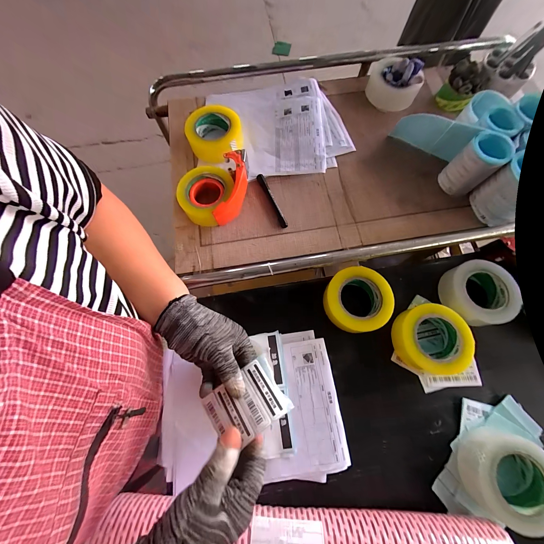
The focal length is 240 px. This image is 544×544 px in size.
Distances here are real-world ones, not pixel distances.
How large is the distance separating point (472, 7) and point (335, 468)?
151.9 cm

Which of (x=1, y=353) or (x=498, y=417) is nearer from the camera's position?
(x=1, y=353)

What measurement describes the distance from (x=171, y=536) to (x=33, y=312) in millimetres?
215

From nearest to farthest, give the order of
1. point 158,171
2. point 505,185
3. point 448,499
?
point 448,499
point 505,185
point 158,171

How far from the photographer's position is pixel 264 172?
1.792 feet

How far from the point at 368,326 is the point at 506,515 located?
33.1cm

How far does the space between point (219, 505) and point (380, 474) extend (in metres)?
0.32

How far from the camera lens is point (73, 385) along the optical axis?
0.641 ft

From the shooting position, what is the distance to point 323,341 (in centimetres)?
47.2

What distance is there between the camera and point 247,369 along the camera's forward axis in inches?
11.97

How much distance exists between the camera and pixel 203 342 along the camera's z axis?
0.28 m

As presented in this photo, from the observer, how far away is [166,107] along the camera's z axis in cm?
64.2

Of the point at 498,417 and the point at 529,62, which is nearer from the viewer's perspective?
the point at 498,417

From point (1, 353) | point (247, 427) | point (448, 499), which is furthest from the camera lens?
point (448, 499)

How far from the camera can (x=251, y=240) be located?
1.659 ft

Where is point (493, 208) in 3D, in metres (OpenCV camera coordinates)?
(0.453, -0.130, 0.494)

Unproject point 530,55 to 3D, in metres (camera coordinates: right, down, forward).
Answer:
(0.554, -0.464, 0.518)

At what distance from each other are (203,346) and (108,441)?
0.12 m

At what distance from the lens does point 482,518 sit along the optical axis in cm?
37.2

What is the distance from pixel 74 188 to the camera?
26.4cm

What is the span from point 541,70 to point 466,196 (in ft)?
1.14

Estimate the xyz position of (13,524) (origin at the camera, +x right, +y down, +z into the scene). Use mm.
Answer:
(-166, 162, 155)

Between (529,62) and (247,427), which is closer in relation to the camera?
(247,427)
